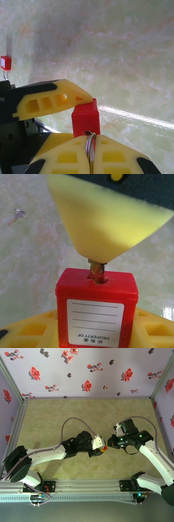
Q: What's the camera's distance to the key @ (96,269) (cm)? Format: JSON
A: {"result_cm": 7}
Q: closer one? the spot at pixel (13,200) / the keyhole @ (99,278)
Format: JSON
A: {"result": "keyhole @ (99,278)"}
Q: Please report the distance between the lens and the red padlock @ (115,286). I need it in cm. Format: JSON
A: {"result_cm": 7}
Q: Could you check which is nearer to the camera, the spot at pixel (34,282) or the spot at pixel (137,208)? Format: JSON
A: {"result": "spot at pixel (137,208)"}
Q: Along the viewing direction, how far away is the spot at pixel (97,327) (cm)? Format: JSON
A: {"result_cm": 7}
Q: Taking 17 centimeters as the threshold, is the spot at pixel (146,270) beyond it from the camera? Format: JSON
A: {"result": true}
